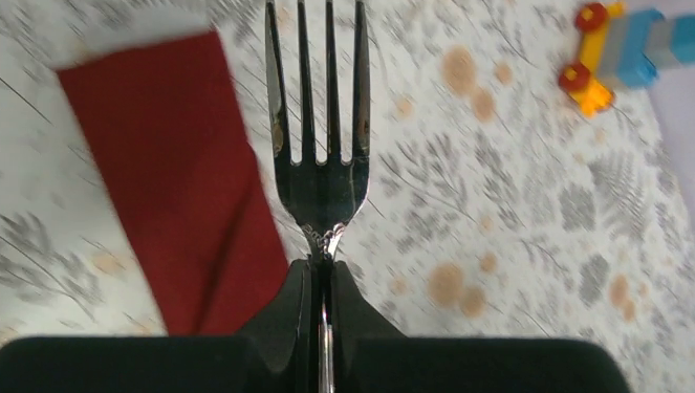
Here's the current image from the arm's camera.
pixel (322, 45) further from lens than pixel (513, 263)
No.

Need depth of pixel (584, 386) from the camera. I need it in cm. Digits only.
3.2

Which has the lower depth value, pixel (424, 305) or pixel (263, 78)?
pixel (263, 78)

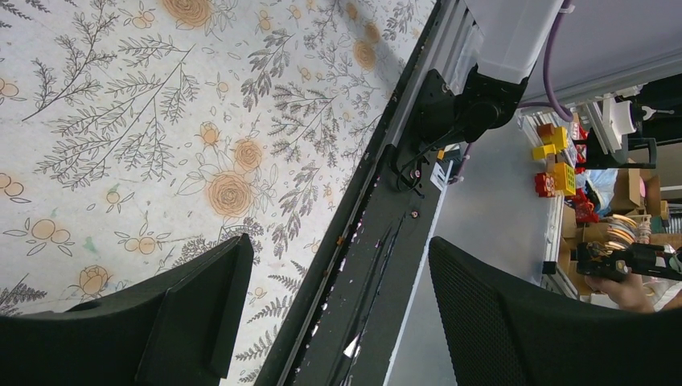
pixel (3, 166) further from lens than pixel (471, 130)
No.

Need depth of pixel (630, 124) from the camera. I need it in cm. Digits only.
115.0

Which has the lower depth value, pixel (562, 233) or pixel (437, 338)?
pixel (437, 338)

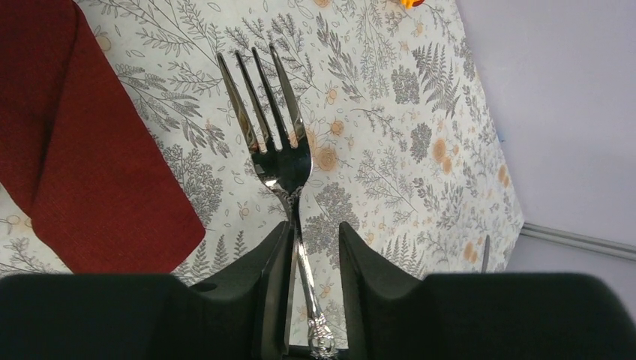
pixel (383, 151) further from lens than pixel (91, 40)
Yes.

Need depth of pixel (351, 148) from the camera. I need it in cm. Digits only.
39.8

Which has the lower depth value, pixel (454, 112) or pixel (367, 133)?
pixel (367, 133)

